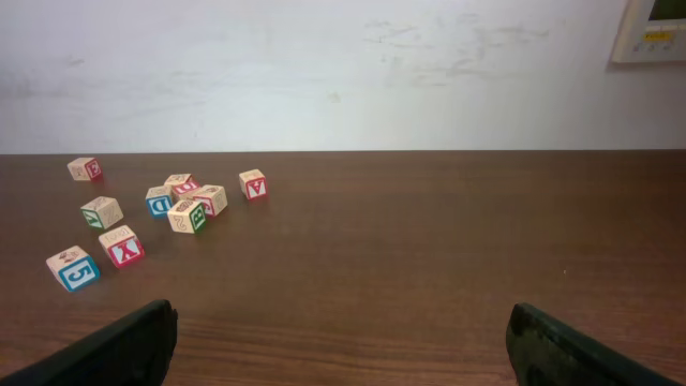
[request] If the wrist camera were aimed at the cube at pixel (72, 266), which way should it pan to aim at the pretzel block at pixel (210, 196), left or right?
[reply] right
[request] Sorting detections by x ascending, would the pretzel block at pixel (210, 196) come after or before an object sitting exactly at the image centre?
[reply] before
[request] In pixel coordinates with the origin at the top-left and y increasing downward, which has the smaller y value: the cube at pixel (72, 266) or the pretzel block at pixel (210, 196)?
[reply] the pretzel block
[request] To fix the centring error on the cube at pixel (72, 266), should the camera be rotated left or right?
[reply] left
